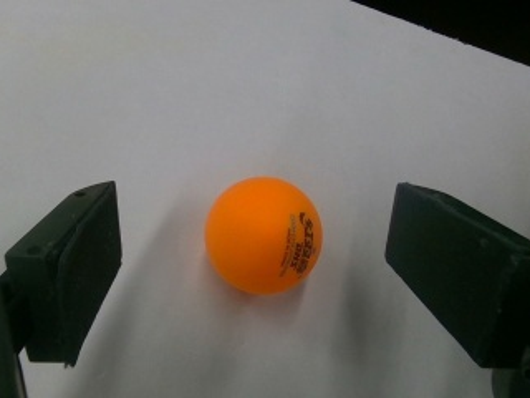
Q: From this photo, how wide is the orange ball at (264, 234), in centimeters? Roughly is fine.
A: approximately 4 cm
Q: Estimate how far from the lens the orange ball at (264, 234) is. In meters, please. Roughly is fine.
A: approximately 0.11 m
